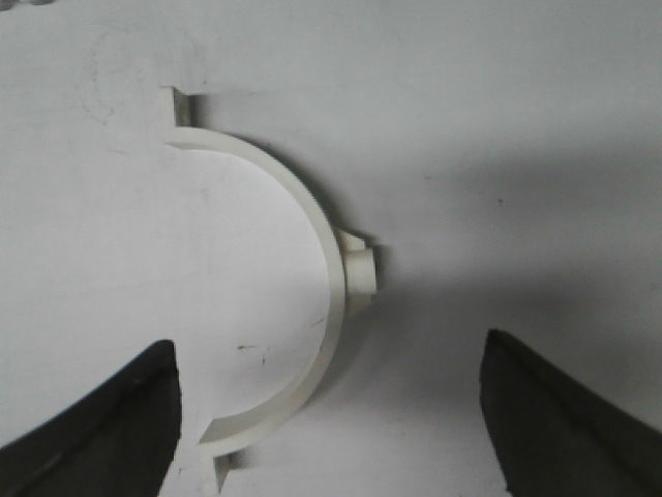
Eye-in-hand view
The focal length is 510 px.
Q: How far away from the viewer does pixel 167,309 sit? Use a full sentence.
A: In this image, the depth of pixel 167,309 is roughly 0.211 metres.
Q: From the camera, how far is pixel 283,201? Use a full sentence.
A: In camera coordinates, pixel 283,201 has a depth of 0.207 metres.
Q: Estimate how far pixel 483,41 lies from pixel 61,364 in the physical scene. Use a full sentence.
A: The estimated distance from pixel 483,41 to pixel 61,364 is 0.216 metres.
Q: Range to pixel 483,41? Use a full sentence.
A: Pixel 483,41 lies at roughly 0.204 metres from the camera.
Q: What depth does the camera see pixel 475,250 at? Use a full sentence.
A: The range from the camera to pixel 475,250 is 0.206 metres.
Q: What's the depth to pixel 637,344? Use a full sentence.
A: The scene depth at pixel 637,344 is 0.205 metres.
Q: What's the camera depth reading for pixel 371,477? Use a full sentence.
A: The scene depth at pixel 371,477 is 0.210 metres.
